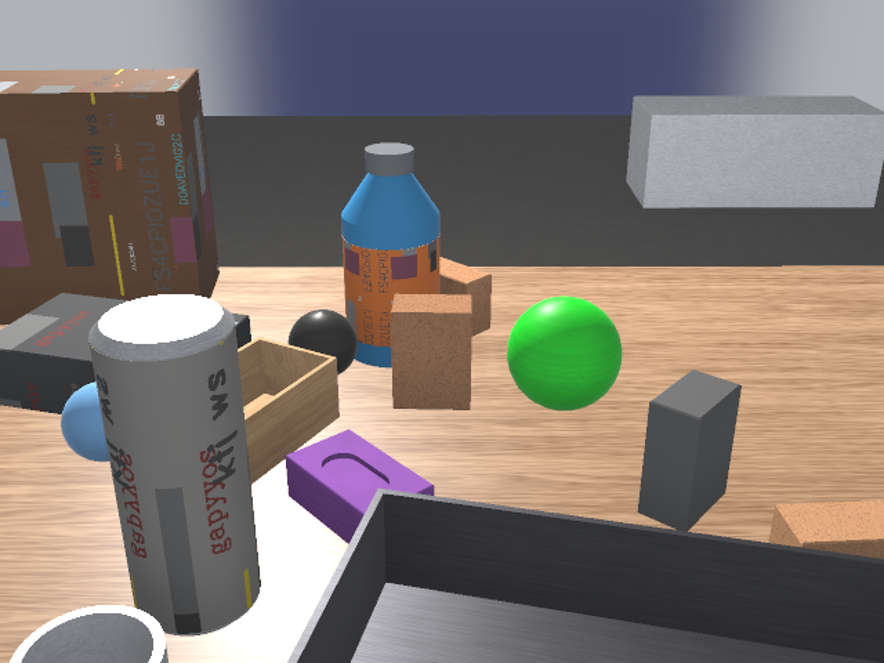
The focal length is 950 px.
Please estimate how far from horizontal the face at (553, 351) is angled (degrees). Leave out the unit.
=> 63
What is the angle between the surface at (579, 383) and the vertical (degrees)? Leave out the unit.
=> 4
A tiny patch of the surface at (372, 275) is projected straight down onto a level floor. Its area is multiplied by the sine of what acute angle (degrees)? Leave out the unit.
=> 0
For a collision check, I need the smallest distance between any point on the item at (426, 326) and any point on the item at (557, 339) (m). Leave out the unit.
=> 0.021
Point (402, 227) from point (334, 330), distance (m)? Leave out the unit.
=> 0.075
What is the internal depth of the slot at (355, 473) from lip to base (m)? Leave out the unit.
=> 0.003
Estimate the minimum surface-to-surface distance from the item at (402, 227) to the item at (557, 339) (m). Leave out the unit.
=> 0.065
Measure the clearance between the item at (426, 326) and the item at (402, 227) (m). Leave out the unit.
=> 0.026
